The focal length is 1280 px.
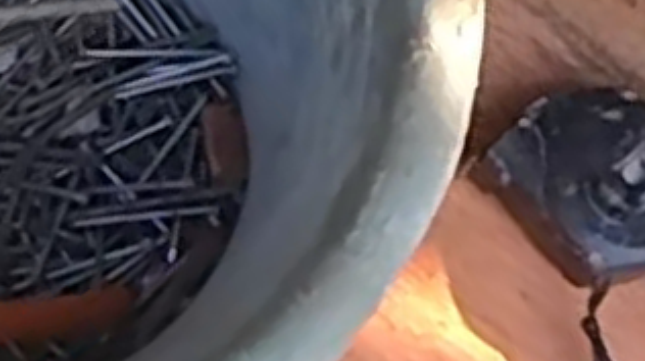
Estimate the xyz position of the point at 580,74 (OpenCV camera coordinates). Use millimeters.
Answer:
(92, -38, 463)

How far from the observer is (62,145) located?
0.409 m

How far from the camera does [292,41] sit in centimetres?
37.4

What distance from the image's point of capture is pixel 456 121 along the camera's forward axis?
11.18 inches

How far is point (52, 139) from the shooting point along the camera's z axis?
40.8 cm

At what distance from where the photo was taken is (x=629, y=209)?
0.411m

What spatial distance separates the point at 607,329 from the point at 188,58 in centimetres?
16.5

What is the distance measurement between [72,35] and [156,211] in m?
0.072

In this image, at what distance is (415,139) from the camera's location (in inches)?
10.98

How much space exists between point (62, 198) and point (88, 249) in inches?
0.73

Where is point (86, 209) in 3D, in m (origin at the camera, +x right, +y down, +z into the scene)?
(-0.076, 0.009, 0.409)

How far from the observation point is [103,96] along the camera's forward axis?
41.4 centimetres

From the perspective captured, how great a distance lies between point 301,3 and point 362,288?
12.0cm

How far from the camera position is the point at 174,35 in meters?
0.430

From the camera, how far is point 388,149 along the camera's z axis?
28.0 cm

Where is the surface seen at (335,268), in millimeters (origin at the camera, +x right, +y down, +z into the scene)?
(3, 18, 270)
